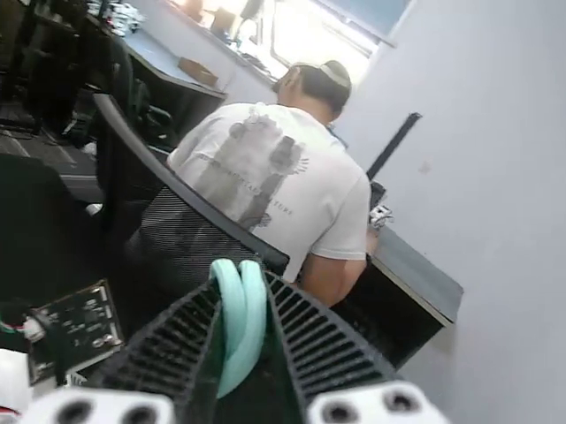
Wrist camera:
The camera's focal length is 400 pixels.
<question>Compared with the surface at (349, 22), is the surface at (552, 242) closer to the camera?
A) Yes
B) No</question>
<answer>A</answer>
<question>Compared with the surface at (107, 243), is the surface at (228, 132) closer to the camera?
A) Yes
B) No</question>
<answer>B</answer>
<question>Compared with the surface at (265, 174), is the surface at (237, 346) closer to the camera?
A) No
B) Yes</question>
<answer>B</answer>
